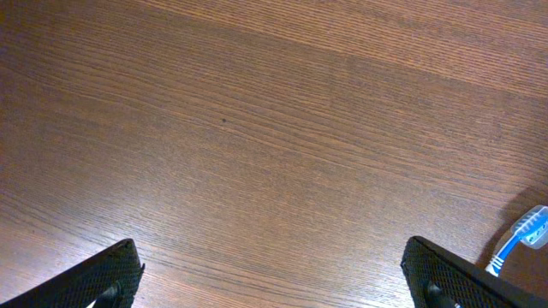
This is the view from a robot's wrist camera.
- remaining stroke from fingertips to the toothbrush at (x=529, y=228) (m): 0.12
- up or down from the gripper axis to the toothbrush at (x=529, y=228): down
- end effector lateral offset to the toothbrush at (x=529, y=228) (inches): right: 9
